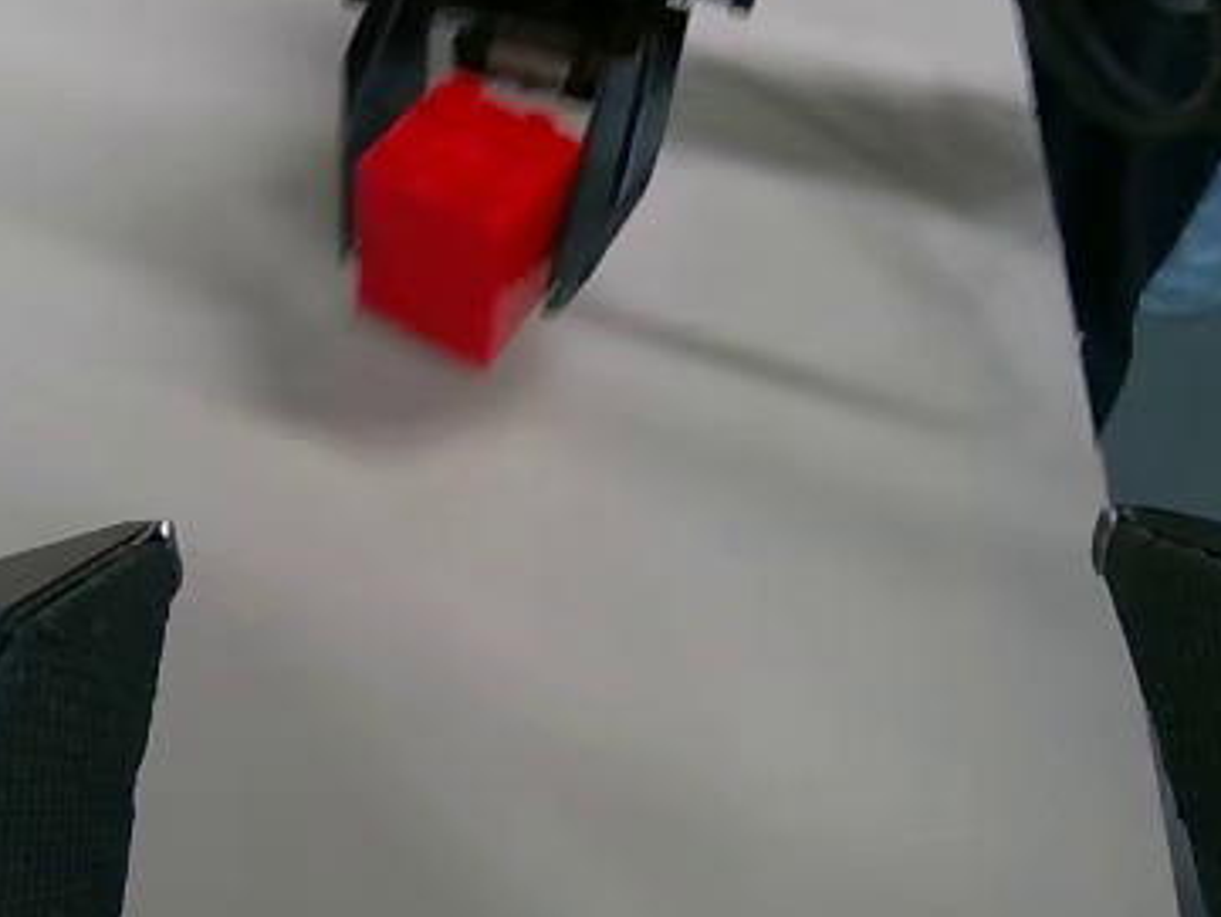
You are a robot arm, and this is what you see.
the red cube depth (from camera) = 26.2 cm
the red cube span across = 4.1 cm
